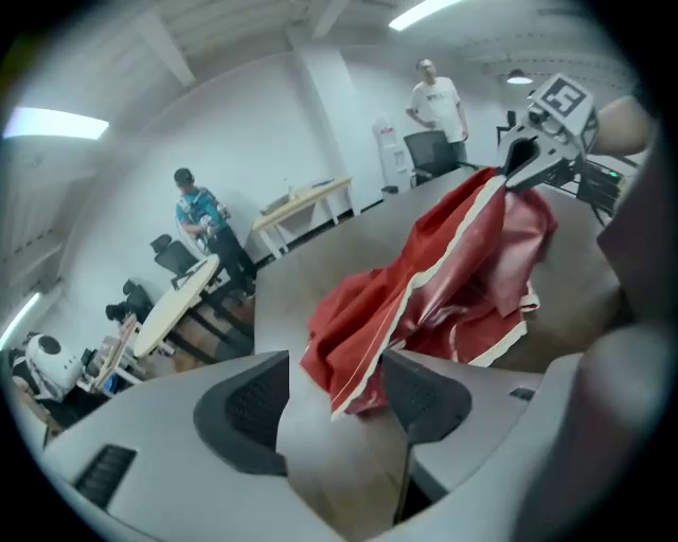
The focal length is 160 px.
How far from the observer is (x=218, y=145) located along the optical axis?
53.78 inches

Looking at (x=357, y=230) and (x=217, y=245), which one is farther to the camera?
(x=217, y=245)

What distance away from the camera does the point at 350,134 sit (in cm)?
176.6

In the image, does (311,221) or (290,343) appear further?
(311,221)

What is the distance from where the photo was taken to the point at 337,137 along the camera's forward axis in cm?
171.3

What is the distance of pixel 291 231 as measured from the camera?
92.48 inches

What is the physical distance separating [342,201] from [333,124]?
3.695 ft

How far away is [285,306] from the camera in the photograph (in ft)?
1.247

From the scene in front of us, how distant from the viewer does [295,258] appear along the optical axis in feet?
1.763

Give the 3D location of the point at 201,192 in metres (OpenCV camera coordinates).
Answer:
(-1.357, -0.763, 1.191)

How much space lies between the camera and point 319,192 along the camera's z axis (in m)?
1.315

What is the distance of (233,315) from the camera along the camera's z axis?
1.219m

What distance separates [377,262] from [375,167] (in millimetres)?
2450

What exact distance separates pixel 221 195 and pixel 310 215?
1.281m

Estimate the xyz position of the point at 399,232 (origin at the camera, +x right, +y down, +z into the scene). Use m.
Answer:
(0.176, -0.108, 0.443)

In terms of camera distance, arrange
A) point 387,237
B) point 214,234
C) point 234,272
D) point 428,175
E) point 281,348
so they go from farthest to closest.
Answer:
point 234,272 → point 214,234 → point 428,175 → point 387,237 → point 281,348

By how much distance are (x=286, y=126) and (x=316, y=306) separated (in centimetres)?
238.0

